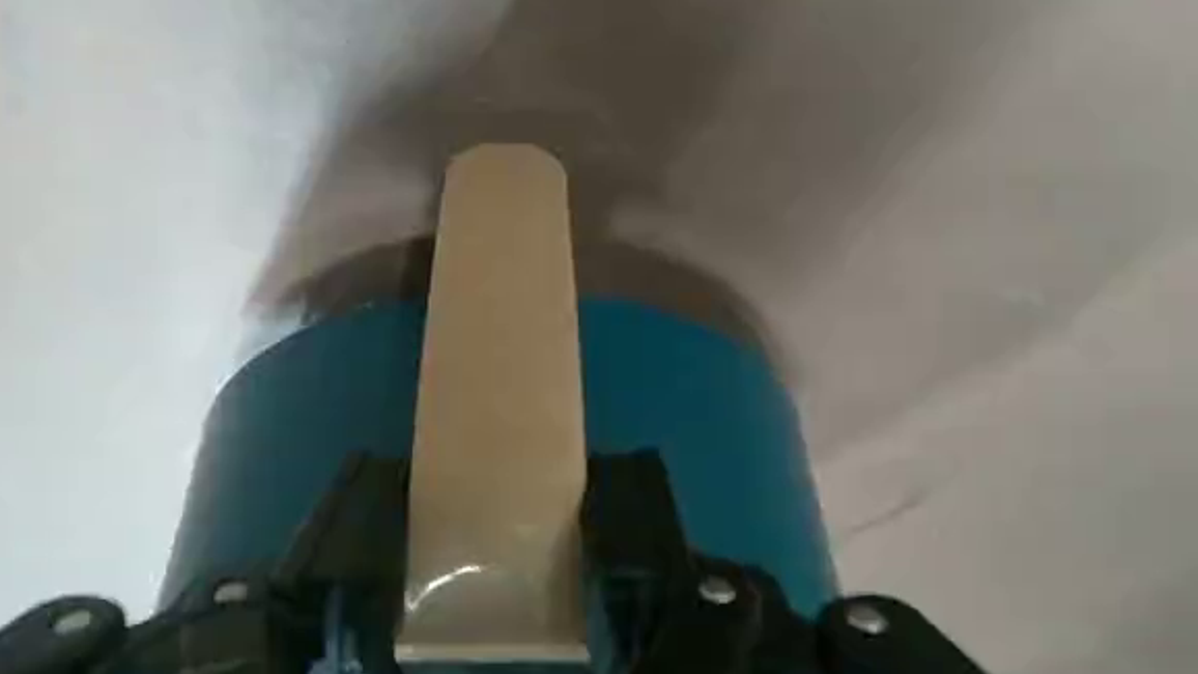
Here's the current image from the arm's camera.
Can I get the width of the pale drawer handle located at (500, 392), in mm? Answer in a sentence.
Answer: In reality, the pale drawer handle located at (500, 392) is 28 millimetres wide.
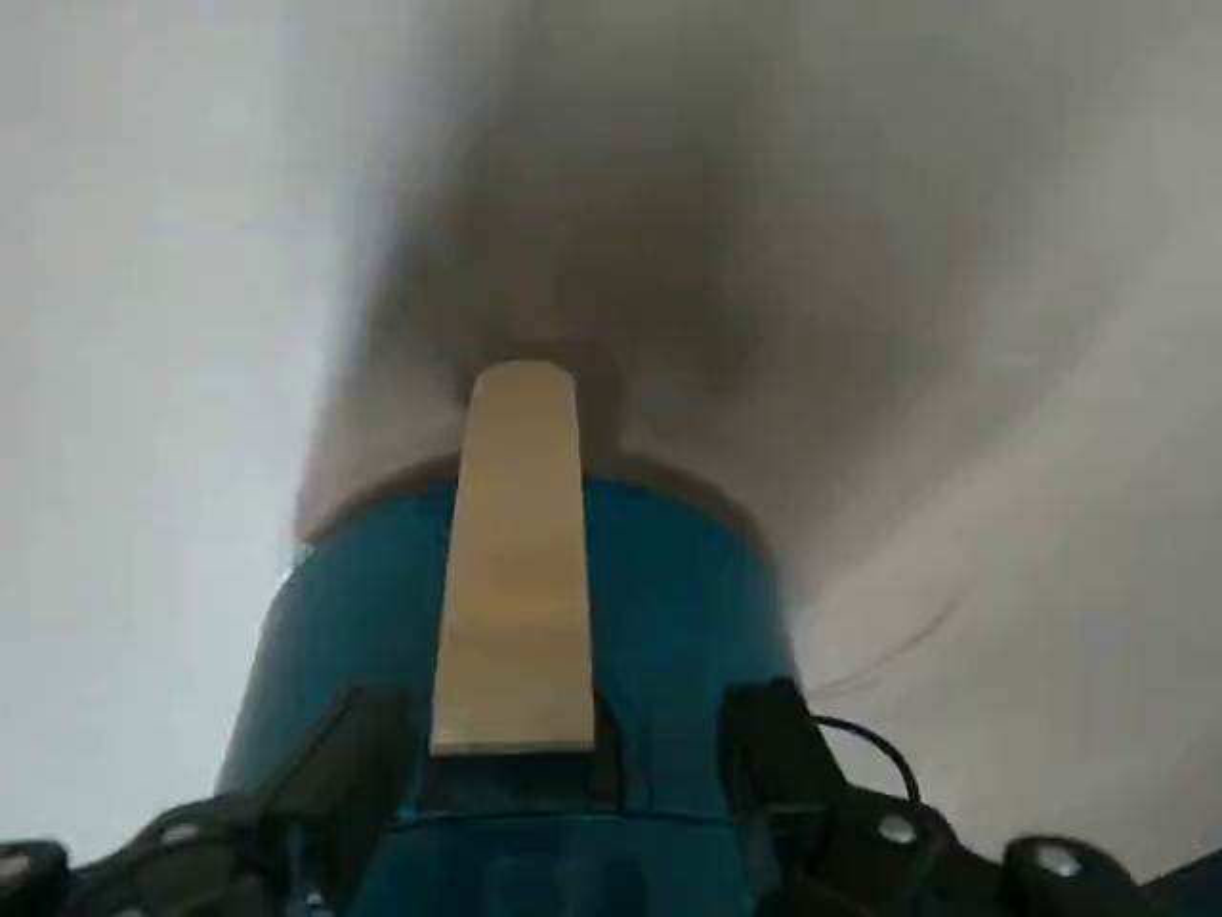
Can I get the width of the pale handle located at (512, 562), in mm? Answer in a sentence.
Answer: In reality, the pale handle located at (512, 562) is 34 millimetres wide.
